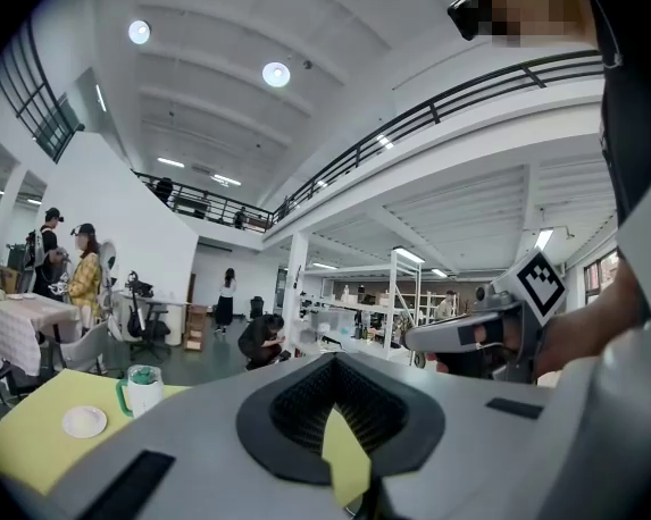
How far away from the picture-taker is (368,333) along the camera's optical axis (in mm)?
1964

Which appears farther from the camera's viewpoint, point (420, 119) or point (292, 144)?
point (292, 144)

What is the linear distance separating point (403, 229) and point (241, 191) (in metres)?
7.93

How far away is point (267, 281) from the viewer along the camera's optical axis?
6416 millimetres

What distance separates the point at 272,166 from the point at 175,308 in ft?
20.99

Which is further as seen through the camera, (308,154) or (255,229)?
(255,229)

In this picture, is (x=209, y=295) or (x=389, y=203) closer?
(x=389, y=203)

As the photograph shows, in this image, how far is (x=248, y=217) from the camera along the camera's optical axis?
5.37m

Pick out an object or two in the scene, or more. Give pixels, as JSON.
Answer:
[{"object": "table", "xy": [28, 442]}]

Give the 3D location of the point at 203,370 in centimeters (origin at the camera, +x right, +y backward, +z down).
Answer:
(-167.0, -180.0, 149.0)

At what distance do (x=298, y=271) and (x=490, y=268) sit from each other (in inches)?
241.25

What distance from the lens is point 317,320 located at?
2.22 m

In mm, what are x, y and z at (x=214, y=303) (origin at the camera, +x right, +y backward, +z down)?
(-3797, -5168, 1458)

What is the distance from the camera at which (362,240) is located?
162.54 inches

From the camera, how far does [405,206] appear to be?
239.9 cm

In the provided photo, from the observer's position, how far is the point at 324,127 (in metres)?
4.04

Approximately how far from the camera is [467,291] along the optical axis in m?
4.87

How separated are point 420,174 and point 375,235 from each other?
2332 mm
